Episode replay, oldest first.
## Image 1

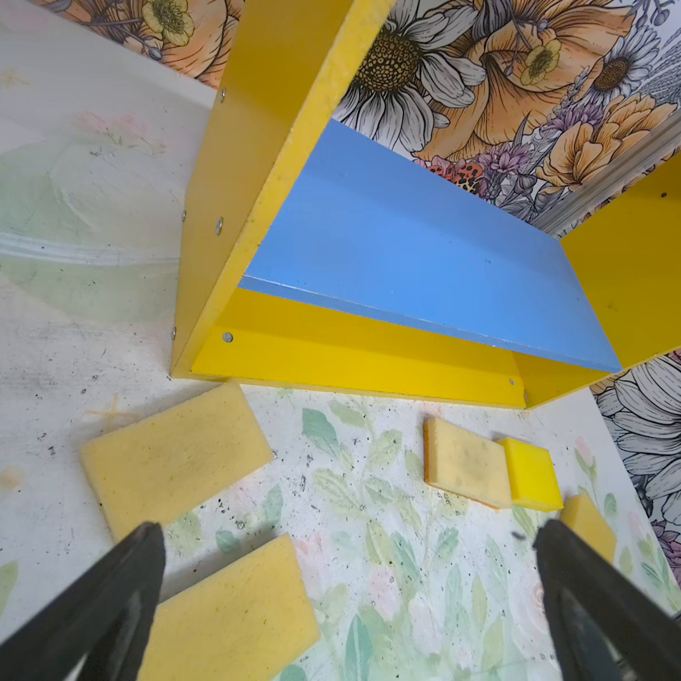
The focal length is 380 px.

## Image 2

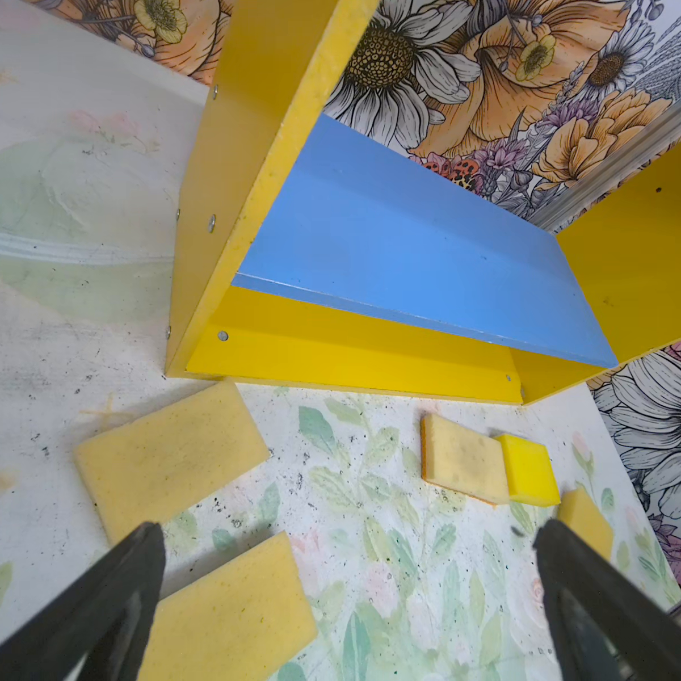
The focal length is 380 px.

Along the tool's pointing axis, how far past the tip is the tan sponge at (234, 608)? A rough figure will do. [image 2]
9 cm

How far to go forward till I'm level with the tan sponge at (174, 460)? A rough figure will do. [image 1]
14 cm

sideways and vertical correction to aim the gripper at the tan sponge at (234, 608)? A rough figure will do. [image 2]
left by 8 cm, down by 18 cm

